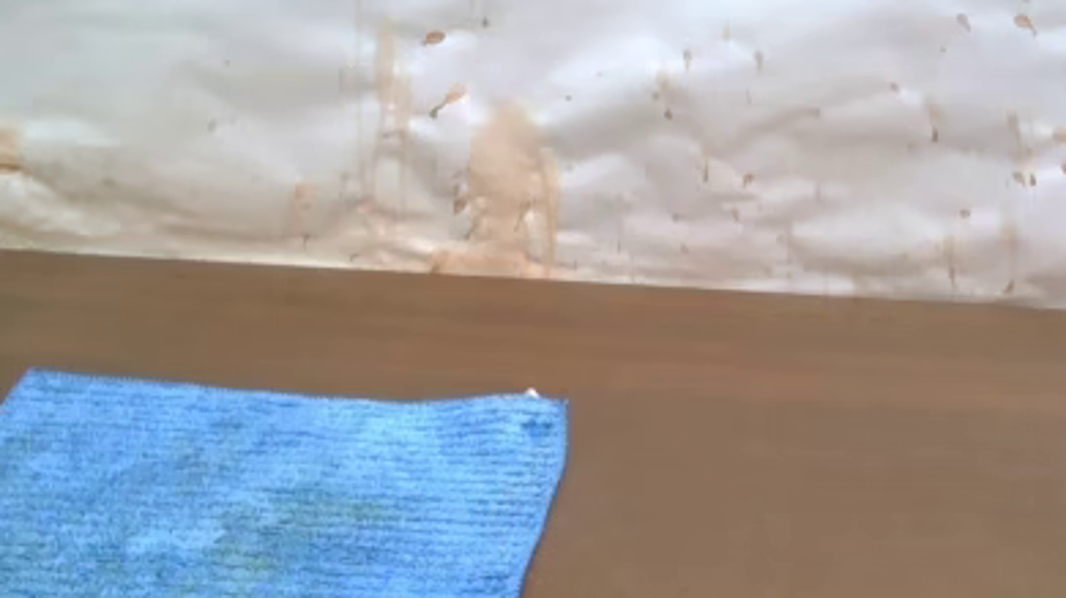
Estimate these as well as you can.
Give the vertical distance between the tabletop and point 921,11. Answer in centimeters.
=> Approx. 18.6 cm
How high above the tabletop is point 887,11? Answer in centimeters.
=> Approx. 18.5 cm
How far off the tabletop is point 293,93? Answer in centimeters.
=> Approx. 11.9 cm
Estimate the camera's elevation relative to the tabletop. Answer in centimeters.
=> Approx. 25.1 cm
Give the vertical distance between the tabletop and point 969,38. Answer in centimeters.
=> Approx. 17.2 cm
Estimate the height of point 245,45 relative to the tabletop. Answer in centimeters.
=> Approx. 14.8 cm
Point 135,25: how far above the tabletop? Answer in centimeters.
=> Approx. 15.8 cm
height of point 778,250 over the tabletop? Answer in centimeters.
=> Approx. 2.9 cm
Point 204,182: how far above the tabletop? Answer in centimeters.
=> Approx. 5.6 cm
